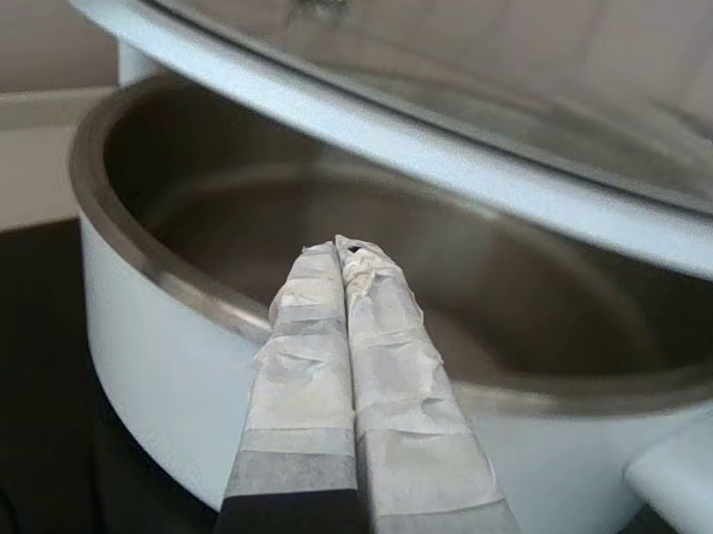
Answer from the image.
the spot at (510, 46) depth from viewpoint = 50 centimetres
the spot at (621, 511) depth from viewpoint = 23 centimetres
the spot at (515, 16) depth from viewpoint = 49 centimetres
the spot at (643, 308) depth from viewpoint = 33 centimetres
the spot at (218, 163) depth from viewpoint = 38 centimetres
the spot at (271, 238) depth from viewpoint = 39 centimetres
